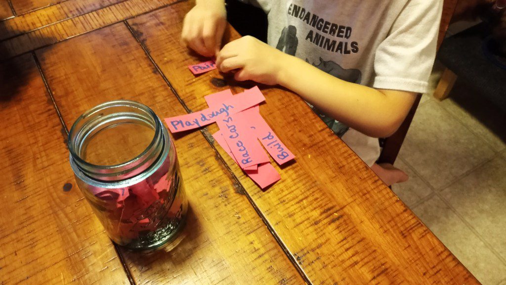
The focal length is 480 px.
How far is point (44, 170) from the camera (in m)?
0.46
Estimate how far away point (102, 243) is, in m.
0.42
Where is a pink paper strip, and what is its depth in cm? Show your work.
Location: (215, 111)
Opposite edges: (169, 128), (262, 95)
Span in pixels = √((262 − 169)² + (128 − 95)²) = 99 px
Actual span ≈ 10.5 cm
Depth = focal length × actual span / span in pixels = 480 × 10.5 / 99 = 50.9 cm
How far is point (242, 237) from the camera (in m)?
0.42
